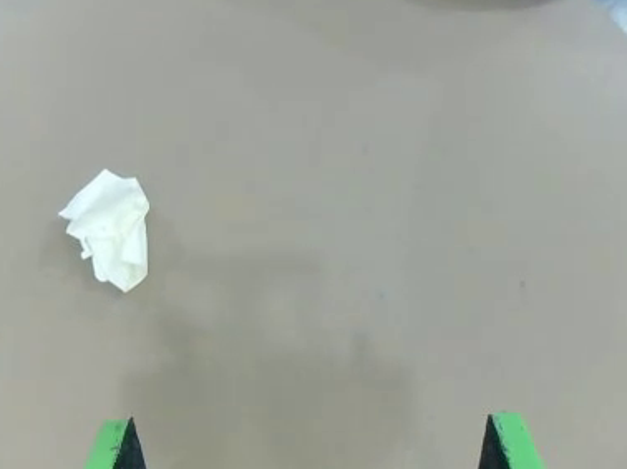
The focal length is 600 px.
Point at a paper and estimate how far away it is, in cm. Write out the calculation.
Position in the image: (106, 212)
Endpoints: (88, 186), (147, 275)
Size in the image = √((147 - 88)² + (275 - 186)²) = 107 px
Real size ≈ 6.0 cm
Distance = focal length · real size / size in the image = 600 · 6.0 / 107 = 33.6 cm
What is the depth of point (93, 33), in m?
0.345
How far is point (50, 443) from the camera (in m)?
0.316
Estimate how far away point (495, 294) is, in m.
0.356
